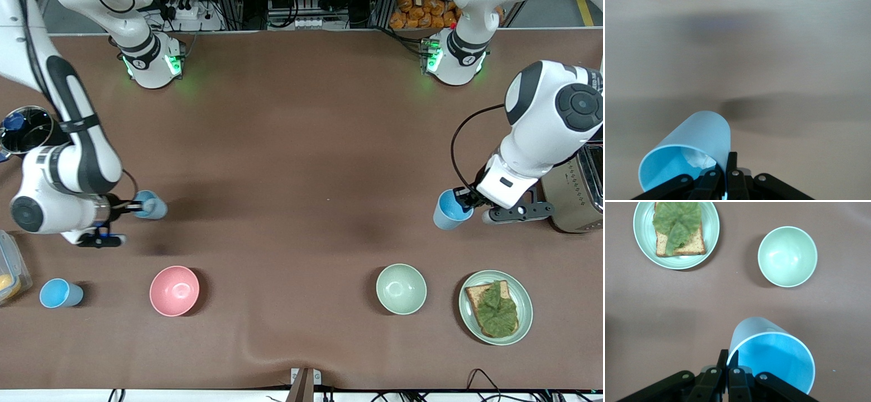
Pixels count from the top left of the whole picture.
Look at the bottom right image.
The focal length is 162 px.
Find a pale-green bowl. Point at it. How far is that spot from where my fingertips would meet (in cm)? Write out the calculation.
Where the fingertips would meet: pixel (729, 364), depth ~ 16.4 cm
Pale-green bowl: pixel (787, 256), depth ~ 40.3 cm
Forward = object depth - fingertip depth = 40.3 - 16.4 = 23.9 cm
Right of the fingertips ~ 13.2 cm
Down from the fingertips ~ -18.0 cm
Total distance = sqrt(forward**2 + right**2 + down**2) = sqrt(23.9**2 + 13.2**2 + (-18.0)**2) = 32.7 cm
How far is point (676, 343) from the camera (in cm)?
41.8
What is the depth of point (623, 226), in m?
0.39
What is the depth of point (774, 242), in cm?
38.6
